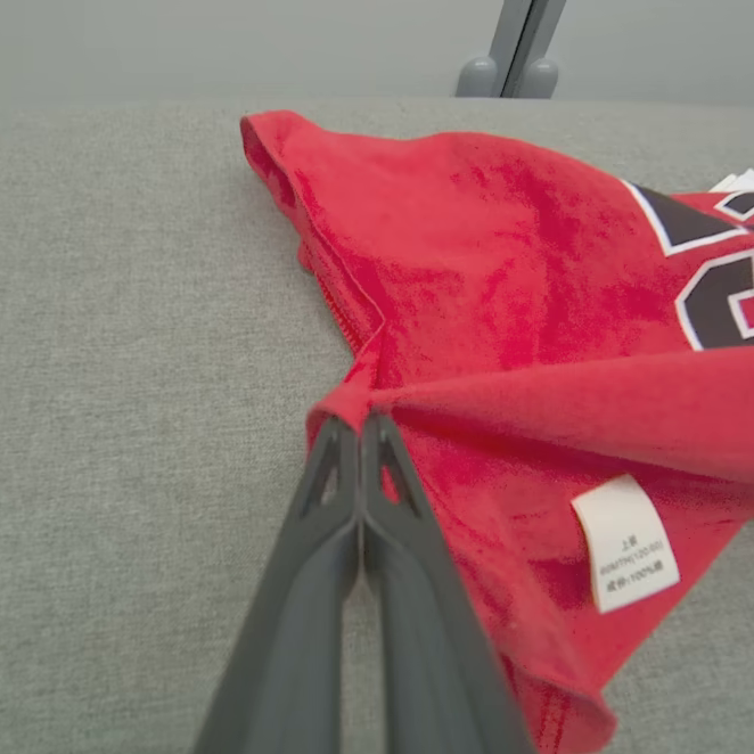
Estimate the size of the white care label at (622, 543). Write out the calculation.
Actual size ≈ 3.1 cm
Opposite edges: (601, 486), (642, 599)
Size in the image = √((642 − 601)² + (599 − 486)²) = 120 px
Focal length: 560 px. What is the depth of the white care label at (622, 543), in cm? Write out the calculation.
Depth = focal length × actual size ÷ size in the image = 560 × 3.1 ÷ 120 = 14.5 cm
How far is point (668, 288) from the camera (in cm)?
19.6
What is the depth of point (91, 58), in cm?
52.3
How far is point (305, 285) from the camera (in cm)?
22.7
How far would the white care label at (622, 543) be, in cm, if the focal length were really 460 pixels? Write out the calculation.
Depth = focal length × actual size ÷ size in the image = 460 × 3.1 ÷ 120 = 11.9 cm
